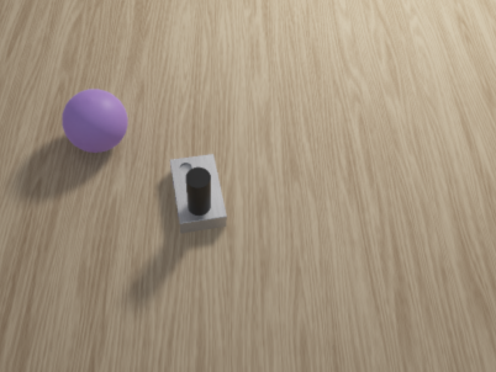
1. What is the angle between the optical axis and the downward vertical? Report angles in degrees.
34
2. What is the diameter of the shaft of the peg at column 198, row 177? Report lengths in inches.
1
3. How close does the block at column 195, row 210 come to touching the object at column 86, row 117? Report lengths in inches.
2
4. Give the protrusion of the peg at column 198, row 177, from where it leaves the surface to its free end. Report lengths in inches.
2
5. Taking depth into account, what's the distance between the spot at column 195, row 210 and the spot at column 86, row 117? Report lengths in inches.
6
